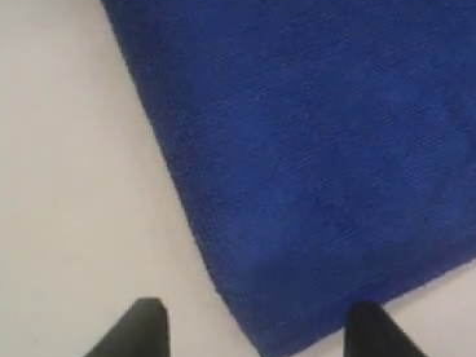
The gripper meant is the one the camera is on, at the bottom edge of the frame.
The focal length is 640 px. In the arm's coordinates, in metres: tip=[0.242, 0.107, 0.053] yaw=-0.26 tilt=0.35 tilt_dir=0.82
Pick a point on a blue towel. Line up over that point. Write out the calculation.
Blue towel: pixel (389, 86)
Going straight down, the gripper lands at: (222, 295)
Error right in the image ≈ 0.045 m
Error up in the image ≈ 0.055 m
Image right, in the arm's axes = (cos(yaw), sin(yaw)) = (cos(-0.26), sin(-0.26)) = (0.966, -0.257)
Image up, in the arm's axes = (-sin(yaw), cos(yaw)) = (0.257, 0.966)
Move = error right × image right + error up × image up = 0.045 × (0.966, -0.257) + 0.055 × (0.257, 0.966) = (0.058, 0.042) m
Target = tip + move = (0.242, 0.107) + (0.058, 0.042) = (0.300, 0.149) m
Distance to move = √(0.058² + 0.042²) = 0.072 m
Lined up before moving (within 0.02 m)? 0.072 ≥ 0.02, so no
